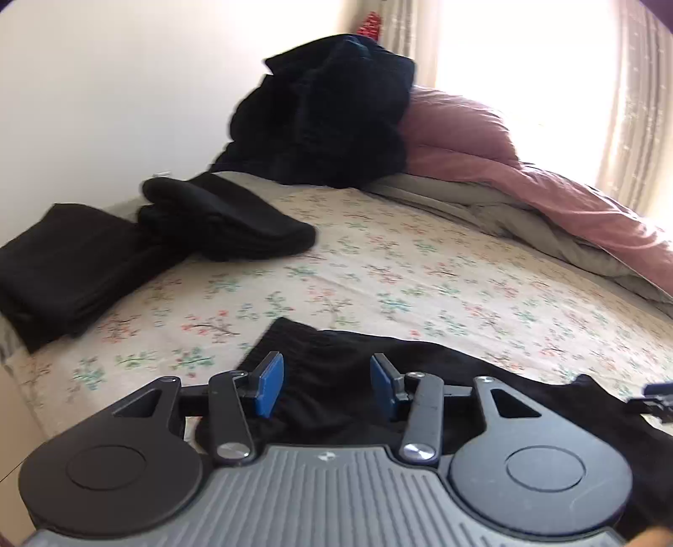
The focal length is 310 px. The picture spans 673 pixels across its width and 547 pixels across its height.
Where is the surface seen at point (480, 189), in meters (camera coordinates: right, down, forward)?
(0.379, -0.245, 0.689)

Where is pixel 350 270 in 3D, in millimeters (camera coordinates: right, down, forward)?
(31, -26, 451)

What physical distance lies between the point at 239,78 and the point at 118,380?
1572 millimetres

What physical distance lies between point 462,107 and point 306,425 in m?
0.896

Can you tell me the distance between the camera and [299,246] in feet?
1.498

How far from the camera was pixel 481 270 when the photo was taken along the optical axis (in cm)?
50.6

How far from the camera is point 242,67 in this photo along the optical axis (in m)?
1.250

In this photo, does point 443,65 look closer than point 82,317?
No

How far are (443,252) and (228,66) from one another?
4.551ft

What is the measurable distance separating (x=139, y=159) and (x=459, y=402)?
1.369m

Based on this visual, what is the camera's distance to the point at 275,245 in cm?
42.3

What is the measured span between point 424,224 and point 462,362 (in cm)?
42.2

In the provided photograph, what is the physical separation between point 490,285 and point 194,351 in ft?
1.463

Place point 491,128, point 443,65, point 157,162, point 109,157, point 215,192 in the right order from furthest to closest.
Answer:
point 443,65 → point 157,162 → point 109,157 → point 491,128 → point 215,192

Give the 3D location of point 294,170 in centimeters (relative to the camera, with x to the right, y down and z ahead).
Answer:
(-8.6, -29.7, 74.6)

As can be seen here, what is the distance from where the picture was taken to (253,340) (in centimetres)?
30.8

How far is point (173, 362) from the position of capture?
0.266m

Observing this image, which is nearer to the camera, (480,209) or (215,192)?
(215,192)

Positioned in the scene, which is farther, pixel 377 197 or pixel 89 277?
pixel 377 197

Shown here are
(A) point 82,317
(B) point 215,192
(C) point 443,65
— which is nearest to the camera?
(A) point 82,317

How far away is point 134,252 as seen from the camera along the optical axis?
0.344 meters

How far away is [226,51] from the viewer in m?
1.130

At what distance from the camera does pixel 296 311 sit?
357 millimetres
